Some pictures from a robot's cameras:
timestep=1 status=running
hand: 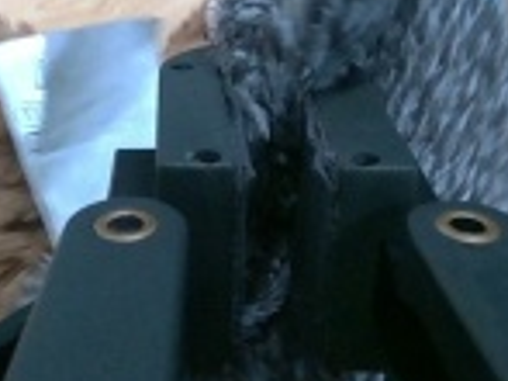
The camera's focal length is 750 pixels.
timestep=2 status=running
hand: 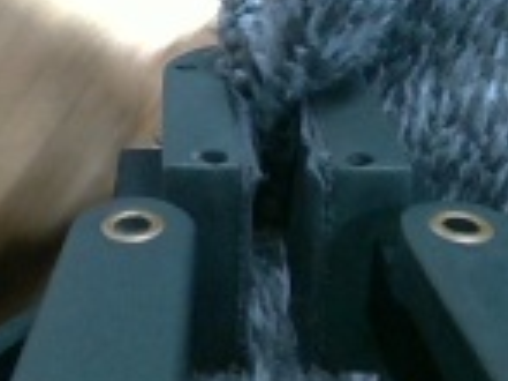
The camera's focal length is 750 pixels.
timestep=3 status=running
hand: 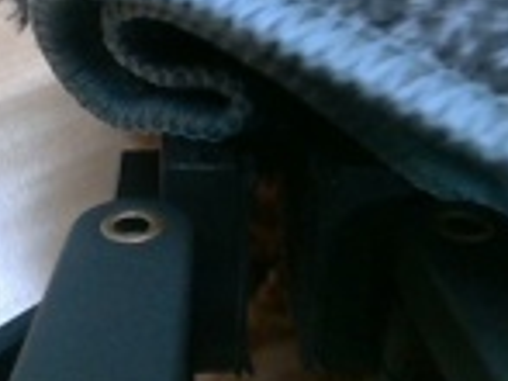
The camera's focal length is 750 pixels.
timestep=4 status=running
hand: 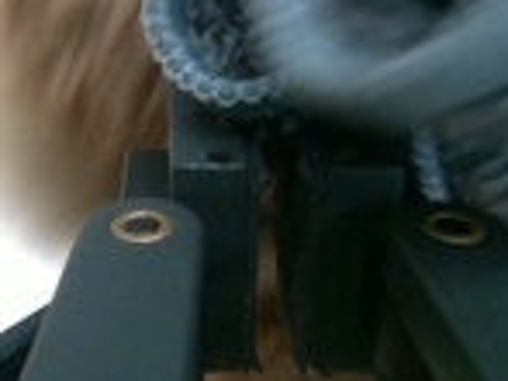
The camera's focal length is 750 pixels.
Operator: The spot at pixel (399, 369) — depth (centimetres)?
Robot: around 7.9 centimetres
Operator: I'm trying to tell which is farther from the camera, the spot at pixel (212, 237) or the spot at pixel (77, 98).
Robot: the spot at pixel (77, 98)
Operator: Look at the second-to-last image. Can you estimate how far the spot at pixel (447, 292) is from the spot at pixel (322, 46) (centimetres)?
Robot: around 2.5 centimetres
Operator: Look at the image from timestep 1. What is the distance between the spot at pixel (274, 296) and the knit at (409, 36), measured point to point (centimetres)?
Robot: around 4.1 centimetres
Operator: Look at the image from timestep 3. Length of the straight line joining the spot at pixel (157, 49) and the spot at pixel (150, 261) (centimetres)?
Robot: around 3.2 centimetres
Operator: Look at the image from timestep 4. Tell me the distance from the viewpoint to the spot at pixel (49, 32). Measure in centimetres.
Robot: around 17.3 centimetres
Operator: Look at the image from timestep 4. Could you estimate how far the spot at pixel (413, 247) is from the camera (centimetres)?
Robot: around 7.5 centimetres
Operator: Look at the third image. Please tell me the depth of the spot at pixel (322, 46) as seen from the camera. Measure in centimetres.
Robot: around 7.2 centimetres
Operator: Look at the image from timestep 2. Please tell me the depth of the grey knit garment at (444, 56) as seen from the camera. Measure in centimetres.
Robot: around 11.1 centimetres
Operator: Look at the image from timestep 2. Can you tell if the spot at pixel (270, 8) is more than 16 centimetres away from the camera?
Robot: no
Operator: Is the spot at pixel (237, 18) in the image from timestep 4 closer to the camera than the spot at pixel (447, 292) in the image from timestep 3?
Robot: no
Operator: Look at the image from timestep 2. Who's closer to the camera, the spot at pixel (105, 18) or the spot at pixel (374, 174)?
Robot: the spot at pixel (374, 174)
